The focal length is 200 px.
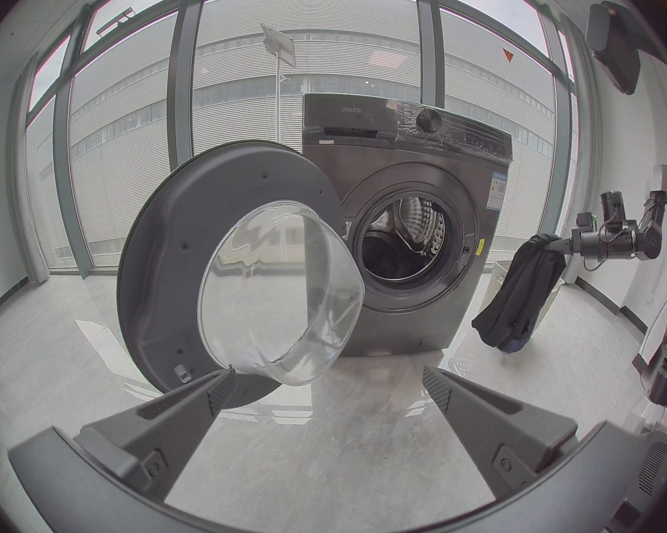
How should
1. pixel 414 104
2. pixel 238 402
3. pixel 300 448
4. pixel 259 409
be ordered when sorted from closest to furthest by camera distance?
pixel 238 402, pixel 414 104, pixel 300 448, pixel 259 409

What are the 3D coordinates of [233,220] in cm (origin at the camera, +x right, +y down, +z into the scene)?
(-11.6, -5.4, 21.4)

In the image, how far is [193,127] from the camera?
92.6 cm

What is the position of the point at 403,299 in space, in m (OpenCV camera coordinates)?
(0.225, 0.105, 0.622)

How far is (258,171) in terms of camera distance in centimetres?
22.1

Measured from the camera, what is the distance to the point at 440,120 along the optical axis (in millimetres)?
379

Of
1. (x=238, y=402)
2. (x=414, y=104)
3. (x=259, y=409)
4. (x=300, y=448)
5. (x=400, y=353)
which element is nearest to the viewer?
(x=238, y=402)

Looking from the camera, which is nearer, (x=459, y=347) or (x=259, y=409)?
(x=259, y=409)

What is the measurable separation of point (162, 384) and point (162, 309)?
0.334 feet

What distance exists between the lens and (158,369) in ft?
0.531

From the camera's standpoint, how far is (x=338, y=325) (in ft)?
1.276

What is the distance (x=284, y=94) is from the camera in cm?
91.3

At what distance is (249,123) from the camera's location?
3.200ft

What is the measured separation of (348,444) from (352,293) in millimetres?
463

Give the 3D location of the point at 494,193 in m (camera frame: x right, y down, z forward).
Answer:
(0.472, -0.213, 0.473)

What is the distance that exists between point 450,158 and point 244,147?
1.572 feet

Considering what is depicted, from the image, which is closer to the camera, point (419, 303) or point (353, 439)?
point (353, 439)

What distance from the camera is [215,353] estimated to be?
8.92 inches

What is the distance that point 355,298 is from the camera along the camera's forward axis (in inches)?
15.22

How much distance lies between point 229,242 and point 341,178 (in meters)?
0.329

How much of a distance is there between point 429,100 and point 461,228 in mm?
924

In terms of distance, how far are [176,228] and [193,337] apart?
12.8 centimetres

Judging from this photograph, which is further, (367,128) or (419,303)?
(419,303)
